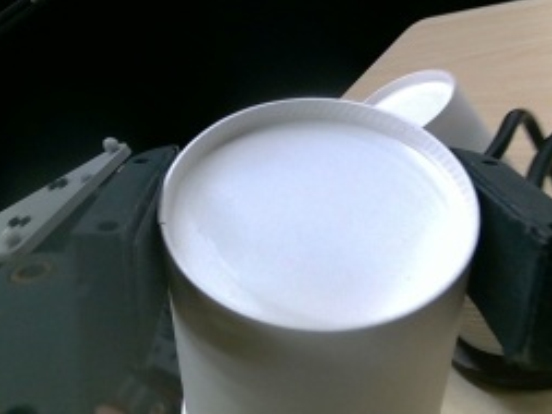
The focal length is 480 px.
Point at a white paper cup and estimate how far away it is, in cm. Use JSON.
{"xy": [321, 218], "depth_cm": 8.5}
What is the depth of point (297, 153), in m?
0.099
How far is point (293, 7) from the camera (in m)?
1.094
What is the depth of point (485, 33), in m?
0.546
